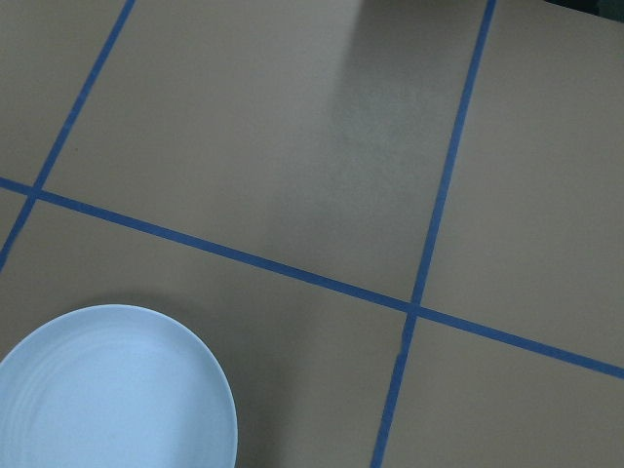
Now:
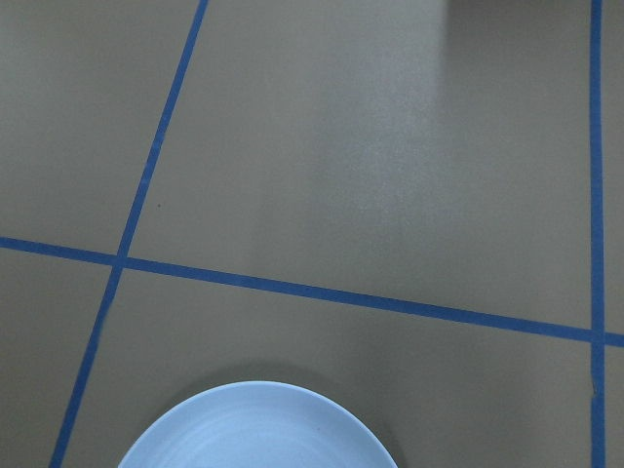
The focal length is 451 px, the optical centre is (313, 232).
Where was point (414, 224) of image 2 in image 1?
[290, 199]
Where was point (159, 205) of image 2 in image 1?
[77, 149]
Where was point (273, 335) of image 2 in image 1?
[156, 273]
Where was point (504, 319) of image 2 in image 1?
[345, 285]
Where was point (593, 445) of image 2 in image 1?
[390, 389]
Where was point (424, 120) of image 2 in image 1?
[318, 112]
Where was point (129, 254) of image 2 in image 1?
[43, 188]
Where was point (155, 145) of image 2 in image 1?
[81, 95]
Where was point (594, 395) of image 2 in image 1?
[400, 353]
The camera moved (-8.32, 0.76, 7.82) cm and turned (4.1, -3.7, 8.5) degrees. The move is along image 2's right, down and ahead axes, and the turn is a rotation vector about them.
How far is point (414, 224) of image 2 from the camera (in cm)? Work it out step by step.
In image 1: (290, 199)
Lens distortion: small
Without the rotation = (290, 199) rotated by (-4.1, 3.7, -8.5) degrees = (317, 233)
Parallax in x = 317 - 414 = -97 px
Pixels from centre = 317 - 313 = 4 px
Depth = (focal length * move right - pixels from centre * move ahead) / parallax = (451 * (-8.32) - 4 * 7.82) / (-97) = (-3752.32 - 31.28) / (-97) = -3783.6 / (-97) = 39.0 cm
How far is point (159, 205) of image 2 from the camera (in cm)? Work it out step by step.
In image 1: (77, 149)
Lens distortion: small
Without the rotation = (77, 149) rotated by (-4.1, 3.7, -8.5) degrees = (108, 216)
Parallax in x = 108 - 159 = -51 px
Pixels from centre = 108 - 313 = -205 px
Depth = (focal length * move right - pixels from centre * move ahead) / parallax = (451 * (-8.32) - (-205) * 7.82) / (-51) = (-3752.32 - (-1603.1)) / (-51) = -2149.22 / (-51) = 42.1 cm
